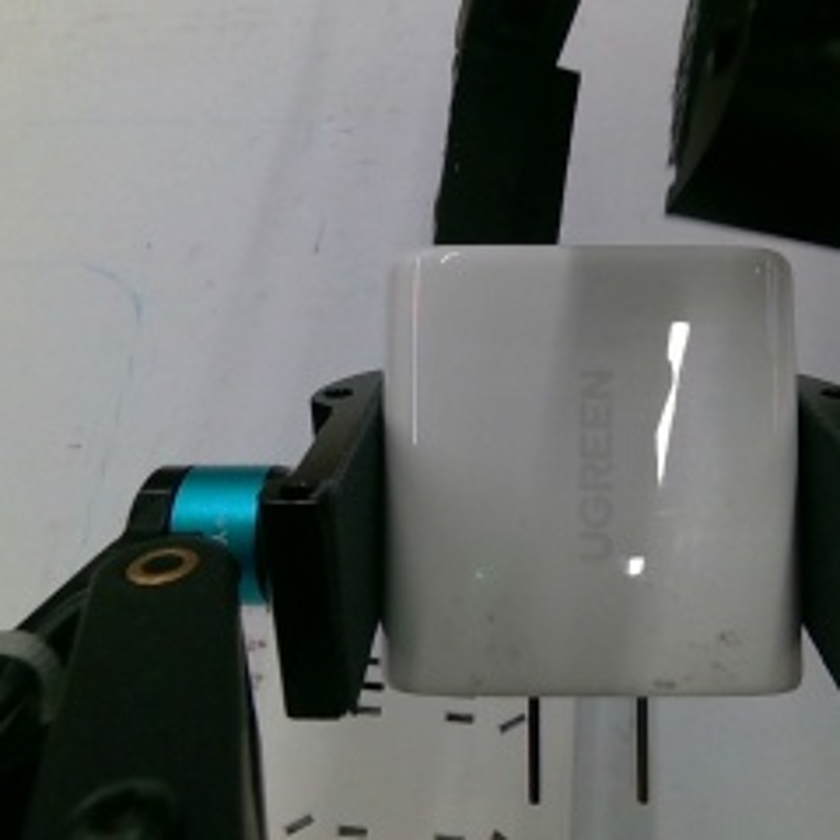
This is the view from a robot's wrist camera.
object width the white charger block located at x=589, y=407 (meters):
0.048
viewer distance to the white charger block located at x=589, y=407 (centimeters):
8.9
